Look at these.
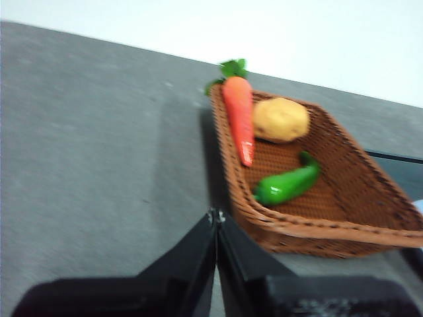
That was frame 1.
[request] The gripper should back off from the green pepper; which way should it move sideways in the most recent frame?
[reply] Left.
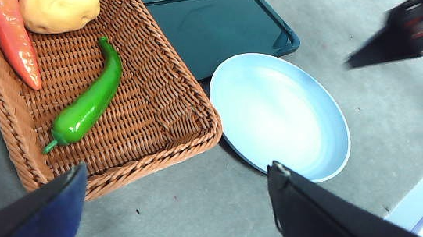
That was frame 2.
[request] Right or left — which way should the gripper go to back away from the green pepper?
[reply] Right.
